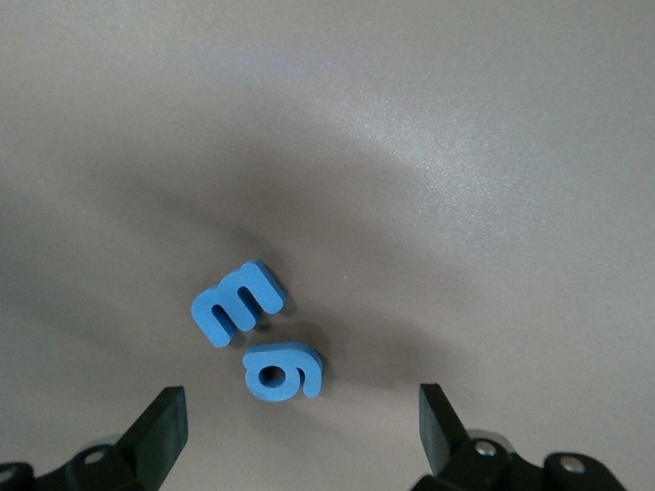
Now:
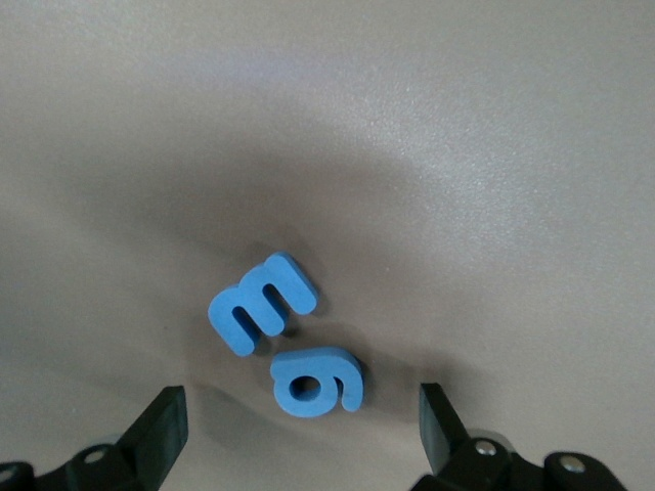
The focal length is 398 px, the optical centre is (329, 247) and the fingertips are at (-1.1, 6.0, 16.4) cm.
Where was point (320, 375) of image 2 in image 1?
[285, 365]
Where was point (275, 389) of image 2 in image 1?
[247, 376]
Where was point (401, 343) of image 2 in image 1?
[363, 336]
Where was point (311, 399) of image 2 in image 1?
[277, 386]
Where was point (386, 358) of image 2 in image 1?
[346, 351]
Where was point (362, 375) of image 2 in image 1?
[322, 367]
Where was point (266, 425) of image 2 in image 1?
[239, 407]
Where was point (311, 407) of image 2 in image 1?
[277, 393]
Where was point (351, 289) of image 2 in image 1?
[319, 290]
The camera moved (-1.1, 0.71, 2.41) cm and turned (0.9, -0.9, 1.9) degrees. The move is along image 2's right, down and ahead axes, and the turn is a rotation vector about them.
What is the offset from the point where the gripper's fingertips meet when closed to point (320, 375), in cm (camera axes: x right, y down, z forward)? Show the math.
Match in image 1: (285, 365)
Lens distortion: small
With the camera's turn undone = (285, 365) rotated by (-0.9, 0.9, -1.9) degrees = (295, 373)
Parallax in x = 295 - 320 = -25 px
Pixels from centre = 295 - 329 = -34 px
Depth = (focal length · move right - pixels from centre · move ahead) / parallax = (398 · (-1.1) - (-34) · 2.41) / (-25) = (-437.8 - (-81.94)) / (-25) = -355.86 / (-25) = 14.2 cm
Right of the camera = (x - centre x) · depth / focal length = (320 - 329) · 14.2 / 398 = -0.3 cm
Down from the camera = (y - centre y) · depth / focal length = (375 - 247) · 14.2 / 398 = 4.6 cm
Offset = (right, down, depth) - fingertips = (-0.3, 4.6, 14.2) - (-1.1, 6.0, 16.4) = (0.8, -1.4, -2.2) cm
Would closing now pinch that exact spot? maybe
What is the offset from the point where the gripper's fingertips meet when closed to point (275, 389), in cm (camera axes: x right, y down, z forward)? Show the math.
Match in image 1: (247, 376)
Lens distortion: small, but the point shifts too little to triangulate reliably
Depth by eye ≈ 14.4 cm
Right of the camera = (x - centre x) · depth / focal length = (275 - 329) · 14.4 / 398 = -2.0 cm
Down from the camera = (y - centre y) · depth / focal length = (389 - 247) · 14.4 / 398 = 5.1 cm
Offset = (right, down, depth) - fingertips = (-2.0, 5.1, 14.4) - (-1.1, 6.0, 16.4) = (-0.9, -0.9, -2.0) cm
Would closing now pinch that exact spot? maybe
